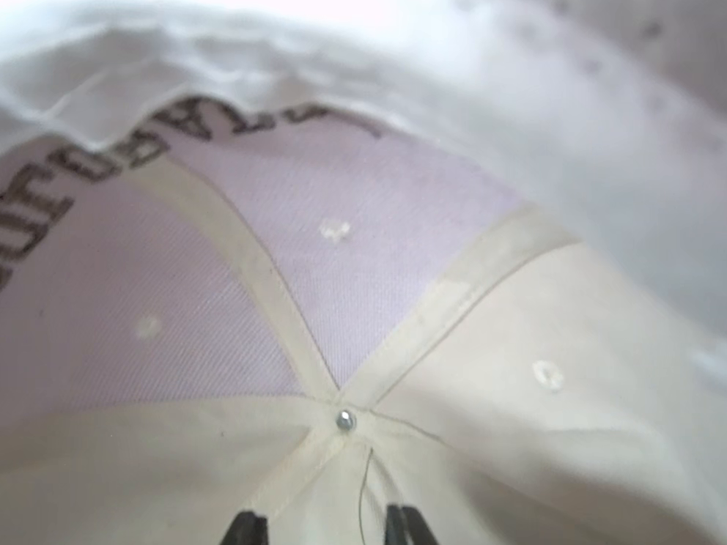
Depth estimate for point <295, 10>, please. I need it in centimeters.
4.2 centimeters
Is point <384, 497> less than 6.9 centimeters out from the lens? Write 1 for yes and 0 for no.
0
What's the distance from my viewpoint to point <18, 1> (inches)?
1.7 inches
